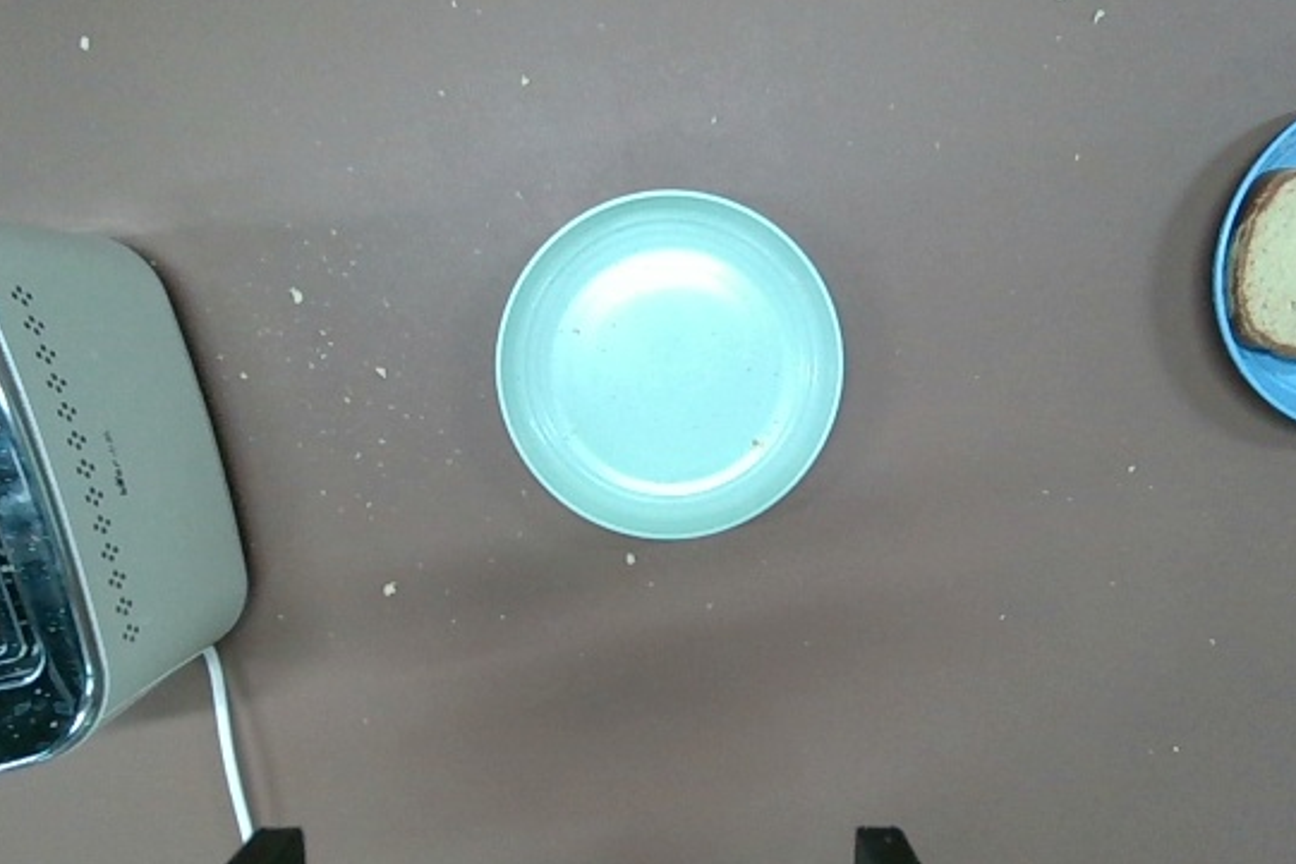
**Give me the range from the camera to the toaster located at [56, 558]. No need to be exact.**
Maybe 39 centimetres.

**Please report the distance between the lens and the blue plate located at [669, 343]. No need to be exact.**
Looks like 55 centimetres.

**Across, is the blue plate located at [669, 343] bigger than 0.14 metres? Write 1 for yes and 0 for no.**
1

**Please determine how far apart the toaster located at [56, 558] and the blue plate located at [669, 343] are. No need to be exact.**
I get 33 centimetres.

